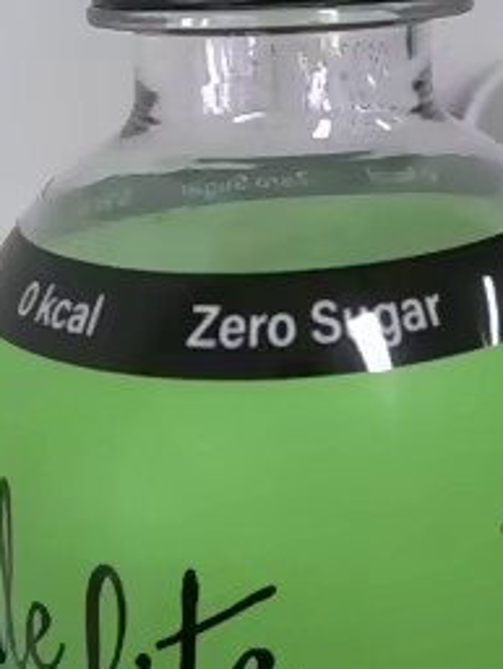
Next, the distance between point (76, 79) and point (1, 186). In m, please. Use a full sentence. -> distance from point (76, 79) to point (1, 186) is roughly 0.05 m
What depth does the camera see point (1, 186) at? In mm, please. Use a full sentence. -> The estimated depth of point (1, 186) from the camera is 379 mm.
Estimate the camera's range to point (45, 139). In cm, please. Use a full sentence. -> The distance from the camera to point (45, 139) is 37 cm.
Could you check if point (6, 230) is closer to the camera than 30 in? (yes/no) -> yes
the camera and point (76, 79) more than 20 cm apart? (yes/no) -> yes
